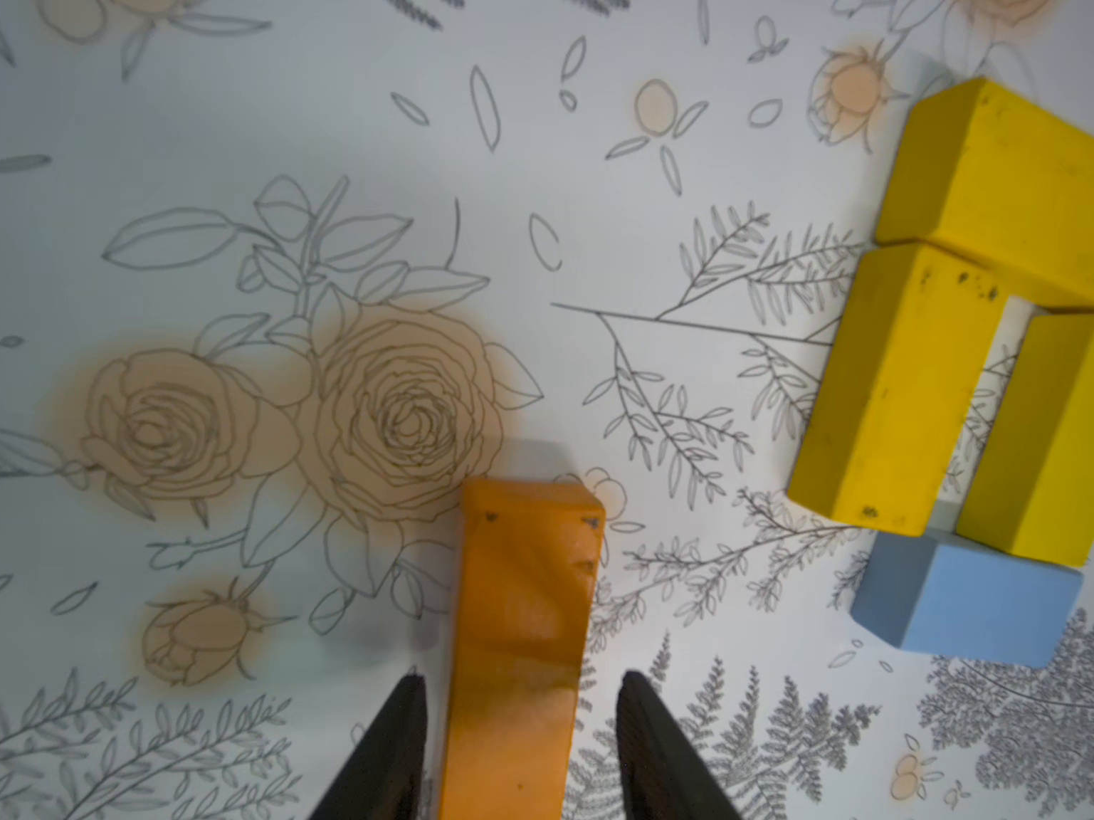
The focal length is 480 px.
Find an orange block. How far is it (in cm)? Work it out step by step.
Pixel: (522, 577)
Edge pixels: (452, 664), (581, 675)
Size in pixels = sqrt((581 - 452)^2 + (675 - 664)^2) = 129 px
Physical size ≈ 2.7 cm
Depth = focal length * physical size / size in pixels = 480 * 2.7 / 129 = 10.0 cm
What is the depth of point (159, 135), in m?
0.08
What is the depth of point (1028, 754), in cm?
17.1
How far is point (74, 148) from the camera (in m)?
0.07
